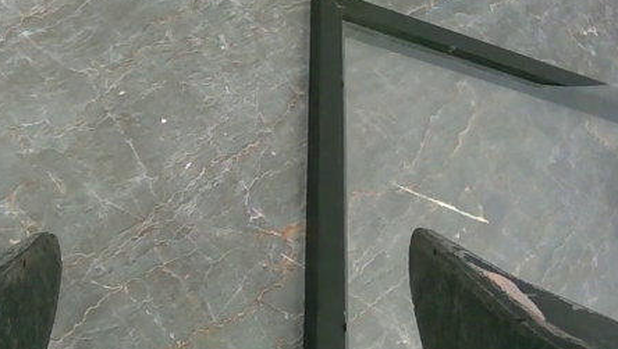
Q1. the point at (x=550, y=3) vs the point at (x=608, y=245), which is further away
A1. the point at (x=550, y=3)

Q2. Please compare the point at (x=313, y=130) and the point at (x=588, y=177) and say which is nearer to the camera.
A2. the point at (x=313, y=130)

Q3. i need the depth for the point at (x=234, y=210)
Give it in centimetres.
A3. about 30.6 centimeters

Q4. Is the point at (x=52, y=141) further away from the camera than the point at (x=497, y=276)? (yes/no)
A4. yes

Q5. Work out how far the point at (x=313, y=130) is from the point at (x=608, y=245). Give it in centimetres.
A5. about 22.4 centimeters

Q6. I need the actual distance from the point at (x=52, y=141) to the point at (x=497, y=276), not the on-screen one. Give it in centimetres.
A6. about 22.9 centimeters

